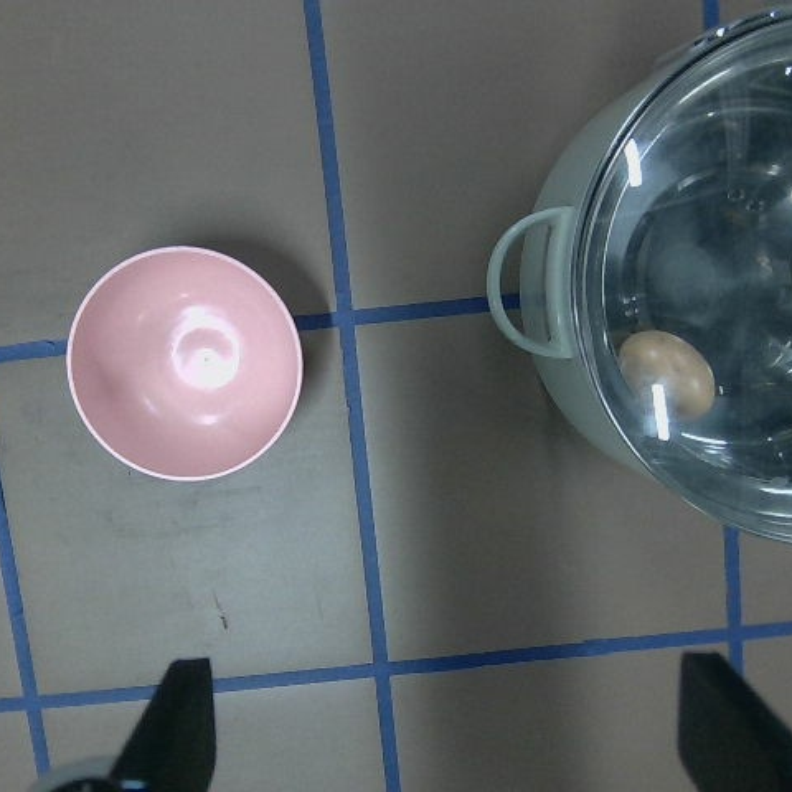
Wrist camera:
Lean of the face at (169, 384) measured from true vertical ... 79 degrees
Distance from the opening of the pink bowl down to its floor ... 5 cm
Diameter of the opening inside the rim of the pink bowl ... 13 cm
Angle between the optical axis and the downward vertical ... 7 degrees
